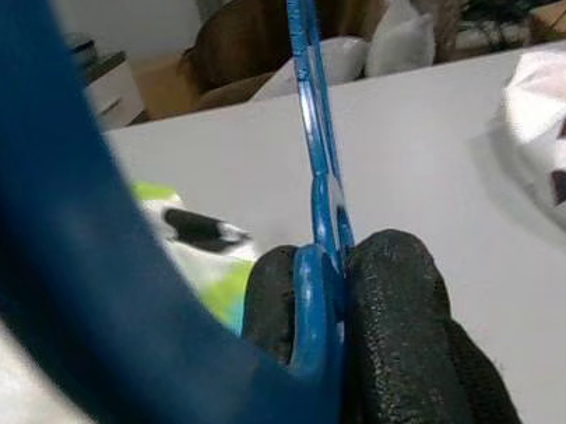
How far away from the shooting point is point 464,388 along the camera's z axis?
0.059m

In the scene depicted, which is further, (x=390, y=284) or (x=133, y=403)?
(x=390, y=284)

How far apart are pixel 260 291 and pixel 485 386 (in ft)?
0.106

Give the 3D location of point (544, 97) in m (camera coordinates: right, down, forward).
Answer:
(0.176, -0.077, 0.373)

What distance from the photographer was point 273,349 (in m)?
0.066

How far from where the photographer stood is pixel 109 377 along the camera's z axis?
0.047 m

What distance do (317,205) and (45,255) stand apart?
0.064 metres

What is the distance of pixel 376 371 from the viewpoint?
61 mm

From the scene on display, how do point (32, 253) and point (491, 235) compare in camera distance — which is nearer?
point (32, 253)

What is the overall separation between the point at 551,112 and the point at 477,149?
0.078 meters

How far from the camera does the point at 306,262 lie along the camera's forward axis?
81mm

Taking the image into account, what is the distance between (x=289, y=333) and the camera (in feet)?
0.225

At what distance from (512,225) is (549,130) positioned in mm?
64

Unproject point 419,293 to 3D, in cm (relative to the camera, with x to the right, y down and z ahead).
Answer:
(1.8, 1.0, 7.2)

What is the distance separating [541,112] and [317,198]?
311mm

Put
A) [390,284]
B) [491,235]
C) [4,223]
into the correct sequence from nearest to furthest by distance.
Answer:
[4,223], [390,284], [491,235]

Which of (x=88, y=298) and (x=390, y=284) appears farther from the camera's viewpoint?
(x=390, y=284)

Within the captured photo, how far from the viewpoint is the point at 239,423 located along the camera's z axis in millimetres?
55

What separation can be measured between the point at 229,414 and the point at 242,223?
33.3 centimetres

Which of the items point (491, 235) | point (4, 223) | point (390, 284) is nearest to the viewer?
point (4, 223)

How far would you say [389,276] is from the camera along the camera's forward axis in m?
0.075

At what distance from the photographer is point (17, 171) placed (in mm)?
43

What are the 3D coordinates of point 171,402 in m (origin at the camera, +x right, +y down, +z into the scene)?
(-0.010, 0.017, 0.050)
